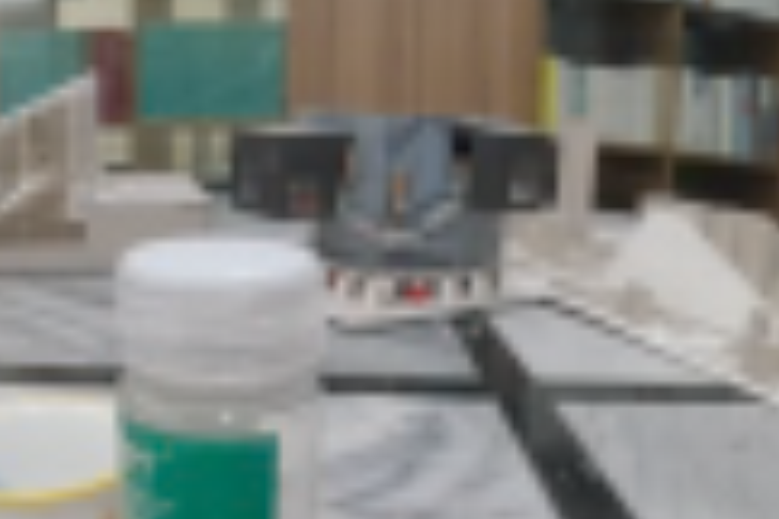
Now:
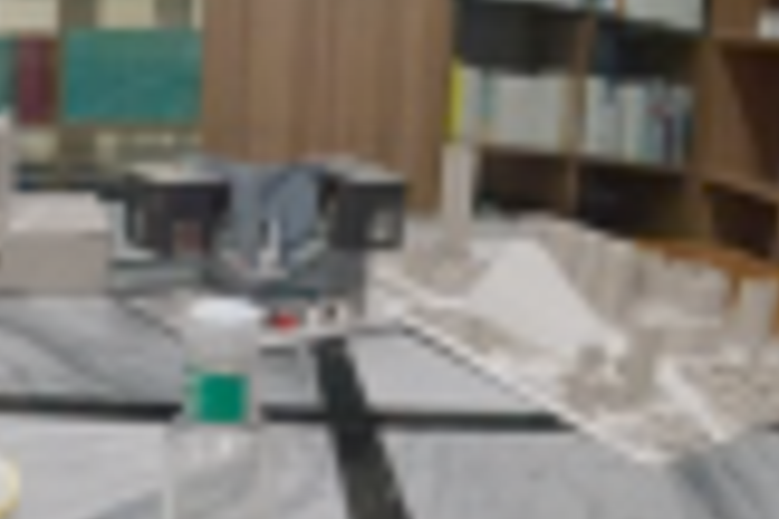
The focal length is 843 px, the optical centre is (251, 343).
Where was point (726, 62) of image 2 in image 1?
out of view
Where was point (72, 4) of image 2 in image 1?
out of view
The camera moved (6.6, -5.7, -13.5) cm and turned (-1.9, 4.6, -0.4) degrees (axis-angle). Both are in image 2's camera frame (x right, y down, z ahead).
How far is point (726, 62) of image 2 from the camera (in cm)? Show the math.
Same point in image 1: out of view, so can't triangulate
Depth: about 243.4 cm
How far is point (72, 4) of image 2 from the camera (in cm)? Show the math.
Same point in image 1: out of view, so can't triangulate
Depth: about 243.9 cm
